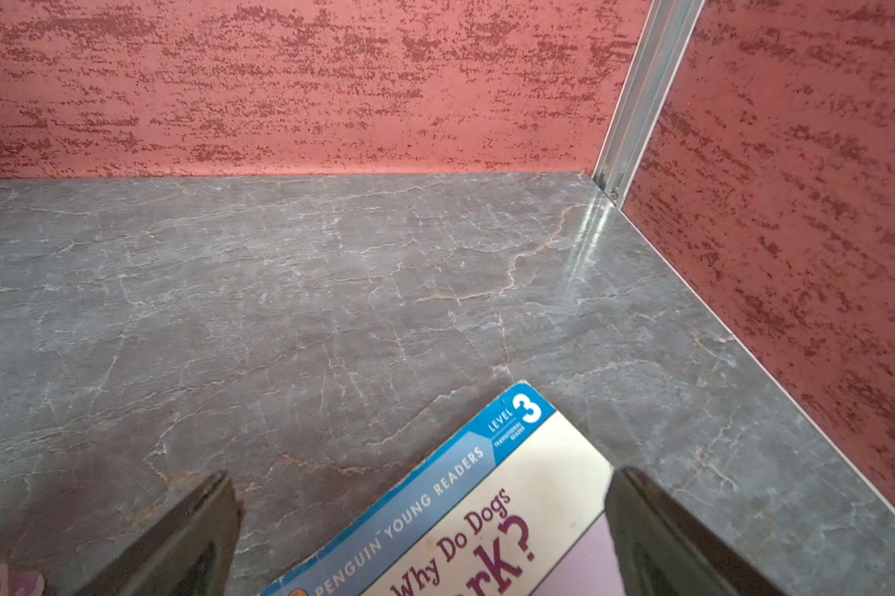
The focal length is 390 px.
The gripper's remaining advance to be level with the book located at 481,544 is 4 cm.
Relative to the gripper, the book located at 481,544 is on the right.
